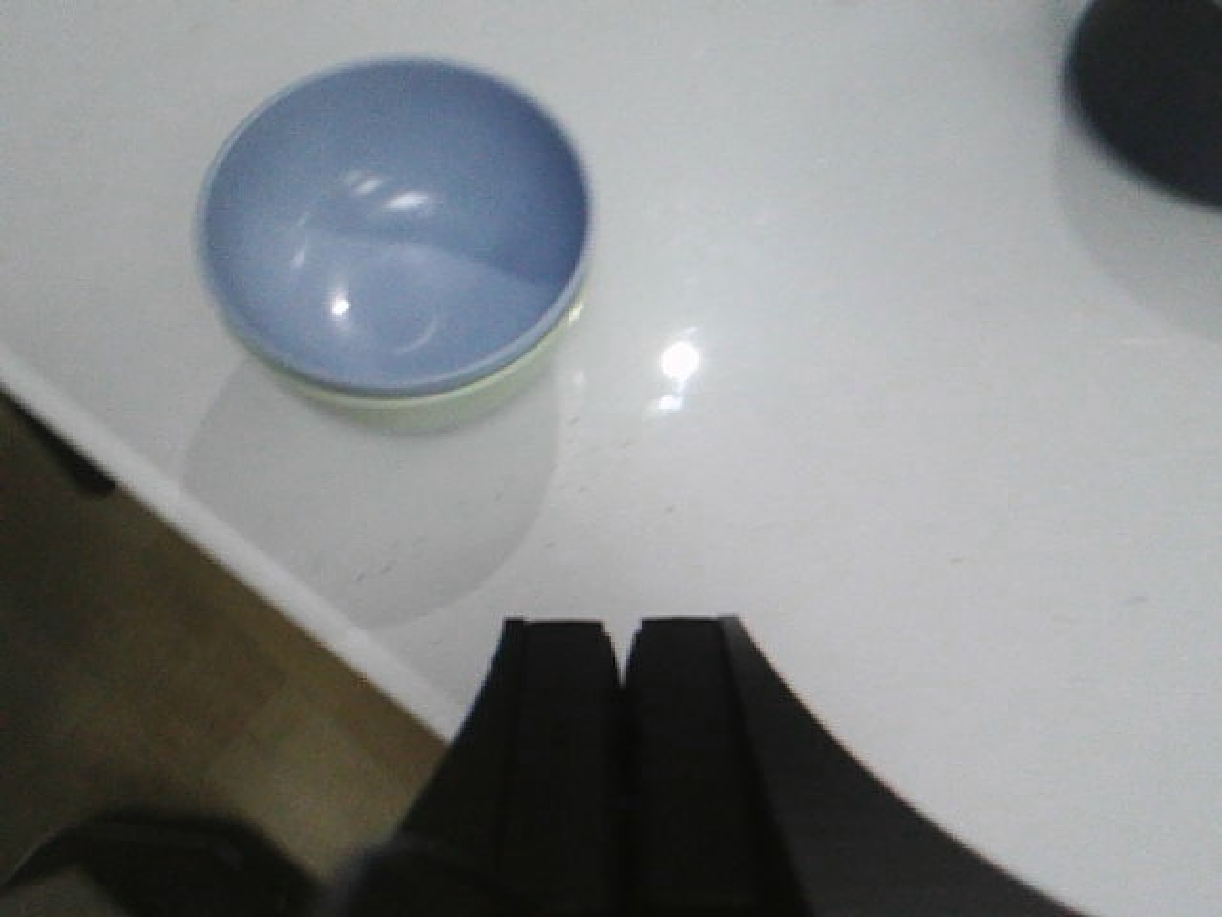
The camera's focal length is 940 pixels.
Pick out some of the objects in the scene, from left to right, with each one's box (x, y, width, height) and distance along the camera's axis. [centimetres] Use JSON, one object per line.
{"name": "blue bowl", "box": [199, 59, 391, 340], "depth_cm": 38.3}
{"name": "black round object", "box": [1069, 0, 153, 206], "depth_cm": 42.2}

